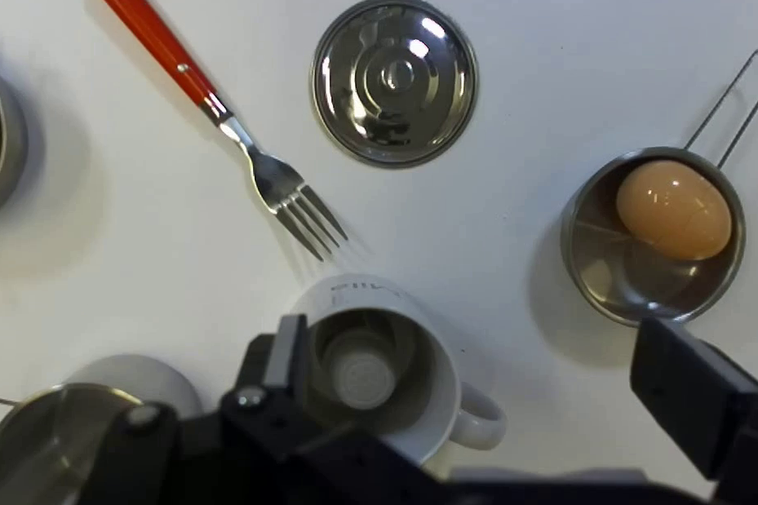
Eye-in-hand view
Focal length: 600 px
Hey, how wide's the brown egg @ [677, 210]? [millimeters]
61 mm

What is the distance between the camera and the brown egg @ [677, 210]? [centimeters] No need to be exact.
31 cm

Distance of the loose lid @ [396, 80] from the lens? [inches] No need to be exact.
13 in

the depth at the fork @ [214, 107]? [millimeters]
325 mm

